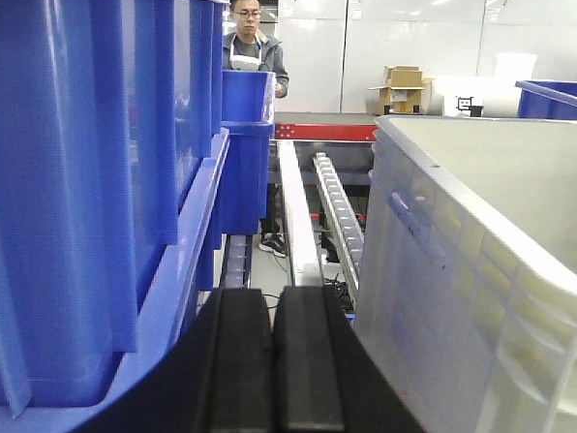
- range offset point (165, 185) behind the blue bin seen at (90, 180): 11.8 centimeters
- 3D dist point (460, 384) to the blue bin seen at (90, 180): 20.5 centimeters
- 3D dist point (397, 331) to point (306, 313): 28.3 centimeters
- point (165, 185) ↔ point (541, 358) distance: 22.7 centimeters
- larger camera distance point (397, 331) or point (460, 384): point (397, 331)
